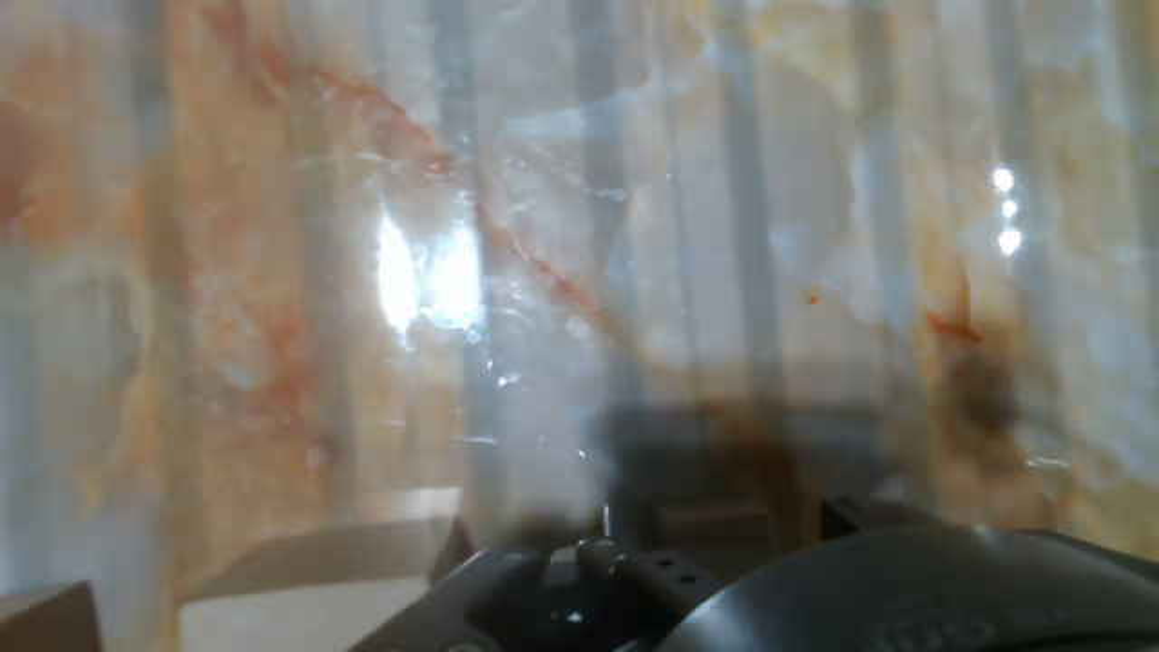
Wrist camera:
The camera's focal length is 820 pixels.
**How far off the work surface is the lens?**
25.6 cm

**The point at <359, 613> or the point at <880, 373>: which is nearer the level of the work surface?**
the point at <880, 373>

